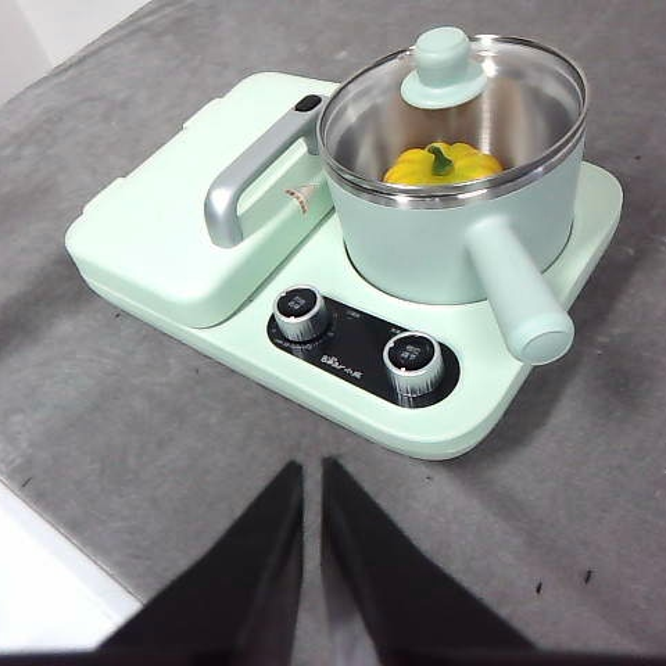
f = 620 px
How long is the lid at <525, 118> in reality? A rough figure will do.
6 inches
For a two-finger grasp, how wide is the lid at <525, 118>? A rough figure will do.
4 inches
